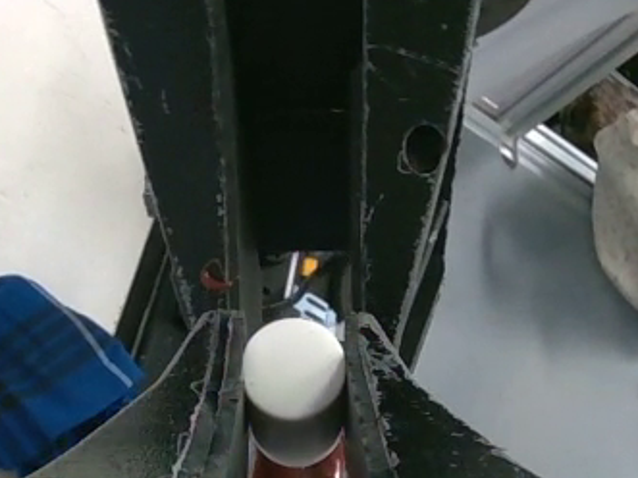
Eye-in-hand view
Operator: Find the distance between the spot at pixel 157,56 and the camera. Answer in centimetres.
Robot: 15.6
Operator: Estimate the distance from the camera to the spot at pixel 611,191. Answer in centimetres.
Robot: 83.8
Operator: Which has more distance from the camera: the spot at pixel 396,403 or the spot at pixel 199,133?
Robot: spot at pixel 199,133
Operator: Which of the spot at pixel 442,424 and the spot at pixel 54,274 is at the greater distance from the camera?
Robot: spot at pixel 54,274
